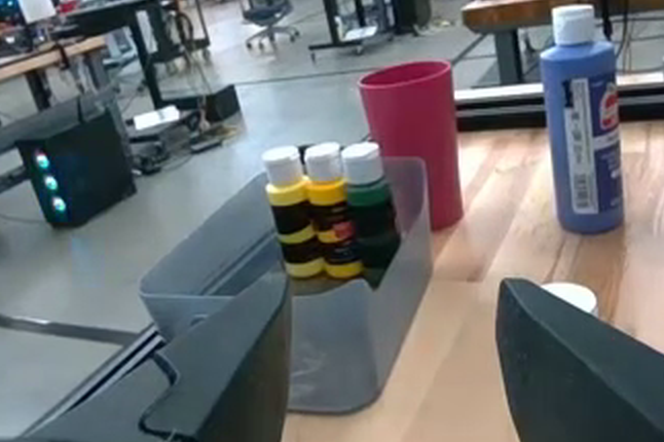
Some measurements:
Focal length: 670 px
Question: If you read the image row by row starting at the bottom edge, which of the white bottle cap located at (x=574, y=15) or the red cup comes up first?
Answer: the red cup

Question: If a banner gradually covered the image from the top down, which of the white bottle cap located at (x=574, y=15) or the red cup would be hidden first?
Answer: the white bottle cap

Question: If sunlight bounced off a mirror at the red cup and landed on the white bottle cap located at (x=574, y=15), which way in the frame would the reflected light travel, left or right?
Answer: right

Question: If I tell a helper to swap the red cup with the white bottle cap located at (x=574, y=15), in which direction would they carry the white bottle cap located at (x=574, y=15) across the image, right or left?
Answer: left

